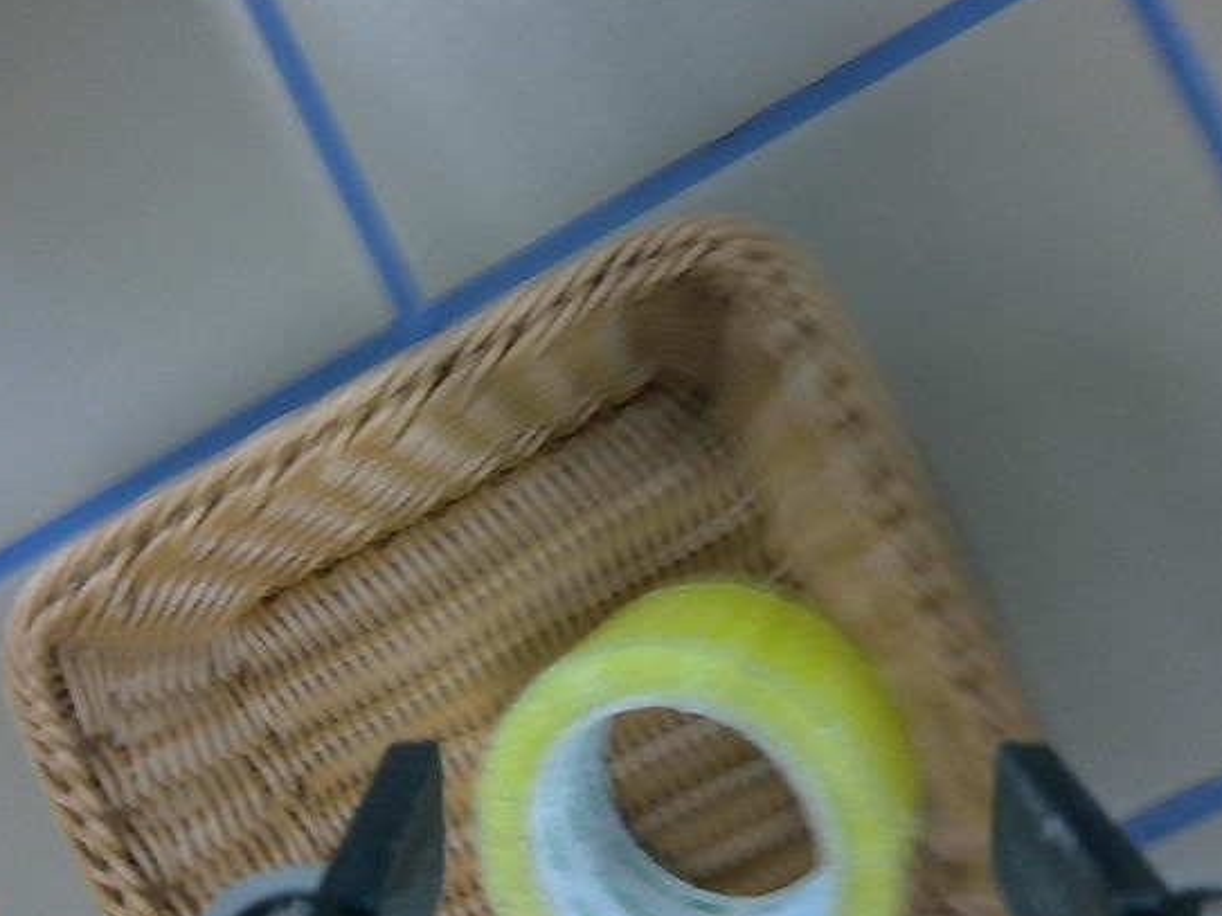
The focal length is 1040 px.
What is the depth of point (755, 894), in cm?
32.2
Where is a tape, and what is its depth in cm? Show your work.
Pixel: (728, 653)
Opposite edges: (487, 759), (910, 759)
Apparent size = 910 - 487 = 423 px
Real size ~ 10.8 cm
Depth = focal length * real size / apparent size = 1040 * 10.8 / 423 = 26.6 cm
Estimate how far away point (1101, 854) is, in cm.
11.7
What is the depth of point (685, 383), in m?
0.32
